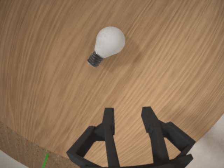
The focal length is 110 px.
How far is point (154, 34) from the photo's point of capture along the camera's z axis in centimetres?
21.9

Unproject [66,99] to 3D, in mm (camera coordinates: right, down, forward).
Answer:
(-117, 40, 281)

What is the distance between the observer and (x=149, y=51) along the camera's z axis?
235mm

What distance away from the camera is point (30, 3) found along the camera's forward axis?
17.1 cm

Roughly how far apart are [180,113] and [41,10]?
1.574ft

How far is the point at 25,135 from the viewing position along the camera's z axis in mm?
355

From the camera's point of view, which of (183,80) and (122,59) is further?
(183,80)

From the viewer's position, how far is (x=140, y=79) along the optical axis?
0.263 metres

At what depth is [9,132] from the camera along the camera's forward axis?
5.188 ft

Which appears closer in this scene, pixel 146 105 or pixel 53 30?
pixel 53 30

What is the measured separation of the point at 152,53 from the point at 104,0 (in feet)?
0.498

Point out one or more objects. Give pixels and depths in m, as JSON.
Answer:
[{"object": "bulb", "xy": [106, 45], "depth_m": 0.179}]

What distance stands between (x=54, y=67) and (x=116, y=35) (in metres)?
0.161

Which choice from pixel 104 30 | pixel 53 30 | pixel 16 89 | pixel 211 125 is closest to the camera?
pixel 104 30

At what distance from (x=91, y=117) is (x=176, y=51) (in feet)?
0.919

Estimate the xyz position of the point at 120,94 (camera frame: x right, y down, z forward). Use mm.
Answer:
(20, 24, 278)

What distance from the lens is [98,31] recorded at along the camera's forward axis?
0.706 feet

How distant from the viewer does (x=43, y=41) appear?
215 millimetres
